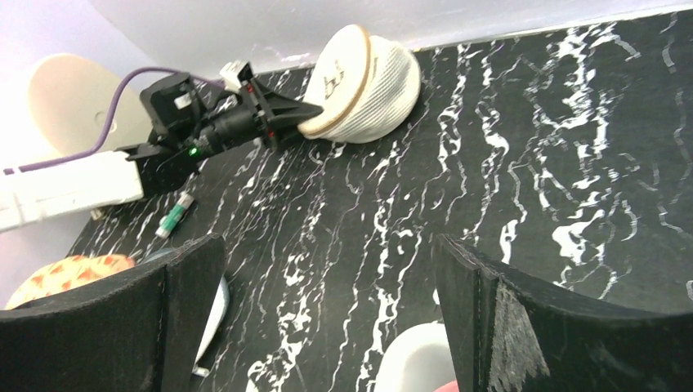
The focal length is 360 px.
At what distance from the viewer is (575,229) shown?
1.074 ft

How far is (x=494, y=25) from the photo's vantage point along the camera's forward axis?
0.490 m

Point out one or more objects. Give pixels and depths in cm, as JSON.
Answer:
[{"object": "small green-tipped stick", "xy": [174, 216], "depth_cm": 59.0}]

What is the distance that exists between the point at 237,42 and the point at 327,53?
28.4 centimetres

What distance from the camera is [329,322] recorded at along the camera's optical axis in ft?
1.283

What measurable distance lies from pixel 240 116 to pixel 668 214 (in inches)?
19.55

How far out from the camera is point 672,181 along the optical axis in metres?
0.312

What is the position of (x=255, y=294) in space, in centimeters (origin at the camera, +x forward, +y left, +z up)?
(45.6, 11.8, -12.2)

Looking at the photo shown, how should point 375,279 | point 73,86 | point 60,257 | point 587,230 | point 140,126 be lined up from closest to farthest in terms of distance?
point 587,230 < point 375,279 < point 73,86 < point 140,126 < point 60,257

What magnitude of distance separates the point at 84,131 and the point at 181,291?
2.033 feet

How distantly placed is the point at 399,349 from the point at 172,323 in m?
0.182

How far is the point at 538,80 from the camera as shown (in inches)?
16.74

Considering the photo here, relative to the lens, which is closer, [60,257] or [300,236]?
[300,236]

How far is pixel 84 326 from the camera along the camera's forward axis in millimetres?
66

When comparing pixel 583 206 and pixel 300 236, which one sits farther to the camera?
pixel 300 236

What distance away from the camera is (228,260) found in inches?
19.93

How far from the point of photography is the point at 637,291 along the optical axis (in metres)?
0.285

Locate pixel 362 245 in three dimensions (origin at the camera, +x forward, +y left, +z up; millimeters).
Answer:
(421, -18, -54)
